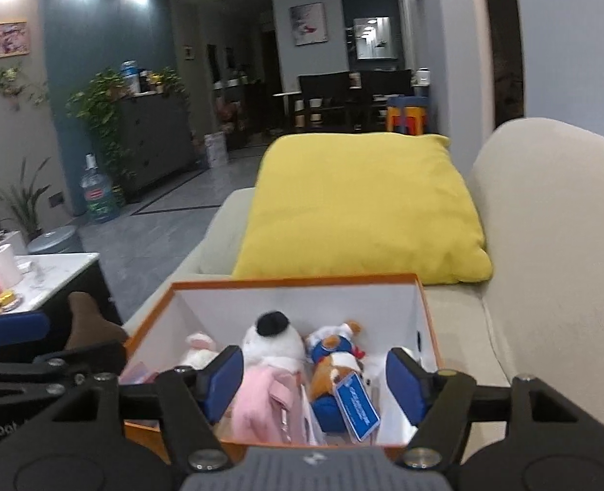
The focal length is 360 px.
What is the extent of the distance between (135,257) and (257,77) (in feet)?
13.196

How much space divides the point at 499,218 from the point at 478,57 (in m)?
1.623

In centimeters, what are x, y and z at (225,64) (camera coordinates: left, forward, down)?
(111.3, 470.6, -260.0)

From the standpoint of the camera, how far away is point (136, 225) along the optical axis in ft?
7.869

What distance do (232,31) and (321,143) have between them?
16.581ft

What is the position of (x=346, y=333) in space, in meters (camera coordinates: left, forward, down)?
(-0.048, 0.388, 0.096)

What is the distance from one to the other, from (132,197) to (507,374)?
10.511ft

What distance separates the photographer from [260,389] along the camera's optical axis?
250mm

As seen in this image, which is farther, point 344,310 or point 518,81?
point 518,81

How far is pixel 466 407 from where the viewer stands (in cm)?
7.2

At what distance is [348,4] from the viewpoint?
393.5 cm

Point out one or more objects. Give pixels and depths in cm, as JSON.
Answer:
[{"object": "orange box", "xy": [293, 283], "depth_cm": 39.6}, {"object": "cream sofa", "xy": [565, 280], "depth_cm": 31.8}, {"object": "paper roll", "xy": [4, 263], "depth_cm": 76.7}, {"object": "yellow cushion", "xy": [361, 202], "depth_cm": 60.9}, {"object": "white marble tabletop", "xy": [55, 275], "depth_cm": 83.1}]

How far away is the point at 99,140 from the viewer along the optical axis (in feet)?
8.602

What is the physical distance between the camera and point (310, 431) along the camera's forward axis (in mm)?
257

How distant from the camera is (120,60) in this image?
284.6 centimetres

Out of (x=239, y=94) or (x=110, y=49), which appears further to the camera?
(x=239, y=94)

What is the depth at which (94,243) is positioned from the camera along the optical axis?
223.7cm

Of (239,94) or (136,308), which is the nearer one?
(136,308)
